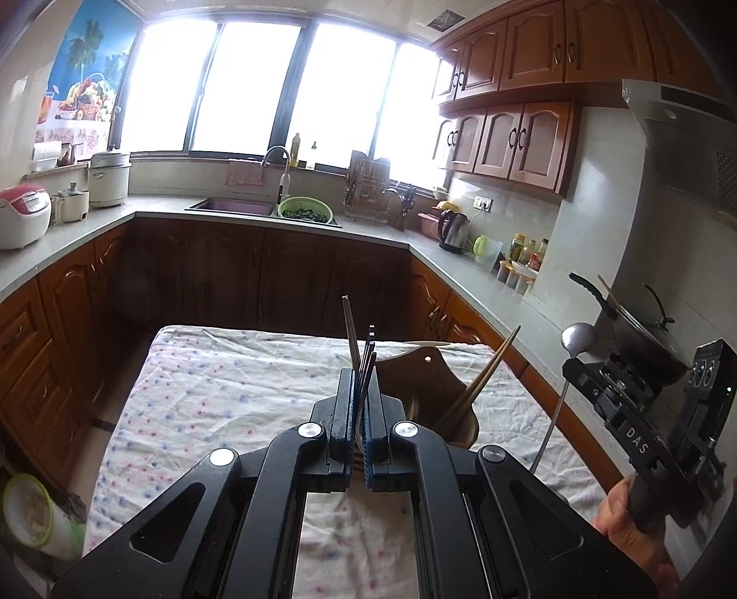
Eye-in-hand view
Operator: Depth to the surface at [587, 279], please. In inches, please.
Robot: 28.9
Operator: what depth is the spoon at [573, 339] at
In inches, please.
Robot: 7.2
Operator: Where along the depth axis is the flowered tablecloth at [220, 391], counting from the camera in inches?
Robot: 15.3
